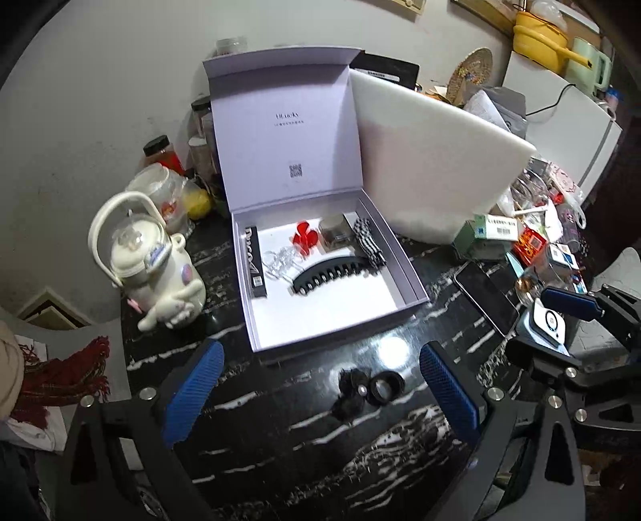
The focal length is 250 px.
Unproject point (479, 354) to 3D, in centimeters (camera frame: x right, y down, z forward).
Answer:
(24.4, 12.7, 30.1)

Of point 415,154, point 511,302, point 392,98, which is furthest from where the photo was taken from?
point 511,302

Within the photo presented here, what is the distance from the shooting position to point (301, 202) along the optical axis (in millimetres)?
388

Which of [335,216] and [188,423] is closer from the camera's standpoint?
[188,423]

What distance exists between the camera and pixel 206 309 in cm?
33.4

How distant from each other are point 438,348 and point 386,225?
282 mm

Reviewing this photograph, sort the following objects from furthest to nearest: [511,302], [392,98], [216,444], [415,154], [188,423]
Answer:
[511,302] > [415,154] > [392,98] > [216,444] > [188,423]

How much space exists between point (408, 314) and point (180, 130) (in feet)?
1.829

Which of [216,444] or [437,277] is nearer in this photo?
[216,444]

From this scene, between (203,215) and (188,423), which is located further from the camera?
(203,215)

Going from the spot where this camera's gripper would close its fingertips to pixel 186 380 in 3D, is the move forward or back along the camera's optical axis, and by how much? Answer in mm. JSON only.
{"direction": "back", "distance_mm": 55}

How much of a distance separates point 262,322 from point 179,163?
1.286 feet

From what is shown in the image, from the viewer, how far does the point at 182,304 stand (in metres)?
0.249

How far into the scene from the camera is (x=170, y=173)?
32.5 cm

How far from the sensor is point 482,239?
1.113 ft

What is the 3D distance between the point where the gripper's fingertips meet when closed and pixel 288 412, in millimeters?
194

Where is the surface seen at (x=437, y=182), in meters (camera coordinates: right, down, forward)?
(0.177, -0.133, 0.322)

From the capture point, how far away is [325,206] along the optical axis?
0.411 meters

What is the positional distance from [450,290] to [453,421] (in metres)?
0.337

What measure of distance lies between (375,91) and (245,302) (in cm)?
34.3

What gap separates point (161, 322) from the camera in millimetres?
241

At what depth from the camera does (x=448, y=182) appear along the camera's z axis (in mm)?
314

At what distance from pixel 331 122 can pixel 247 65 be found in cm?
16.1

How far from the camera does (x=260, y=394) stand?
0.273 m

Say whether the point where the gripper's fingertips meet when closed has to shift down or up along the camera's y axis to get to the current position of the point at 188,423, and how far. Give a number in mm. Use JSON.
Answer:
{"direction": "down", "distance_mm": 22}

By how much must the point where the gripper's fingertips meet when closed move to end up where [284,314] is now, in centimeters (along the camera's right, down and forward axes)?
(-4.8, 2.4, 20.2)

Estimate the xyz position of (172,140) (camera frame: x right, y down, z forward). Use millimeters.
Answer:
(-320, -283, 409)
